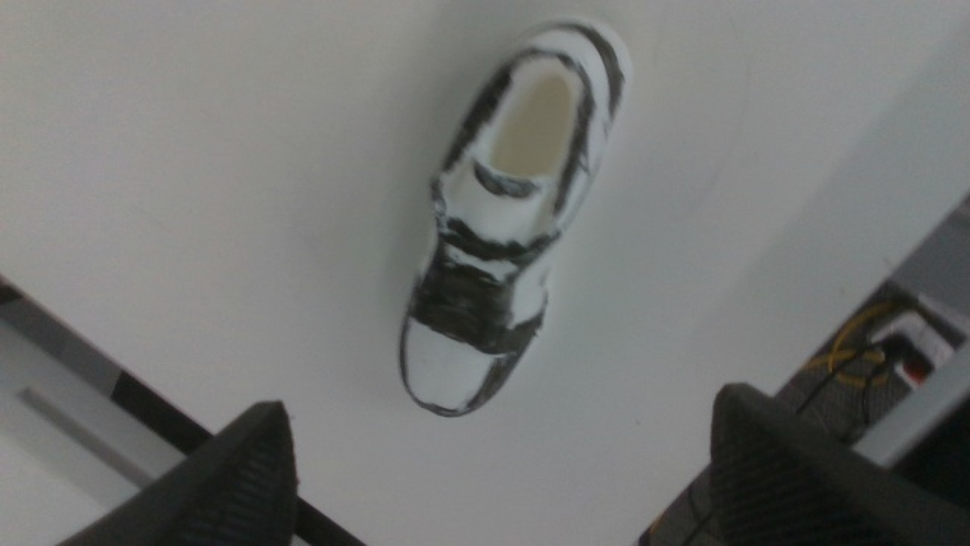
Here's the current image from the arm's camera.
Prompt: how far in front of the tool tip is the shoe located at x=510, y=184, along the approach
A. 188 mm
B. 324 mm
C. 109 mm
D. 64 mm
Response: C. 109 mm

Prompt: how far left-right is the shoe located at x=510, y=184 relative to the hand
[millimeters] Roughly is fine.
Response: 4 mm to the right.

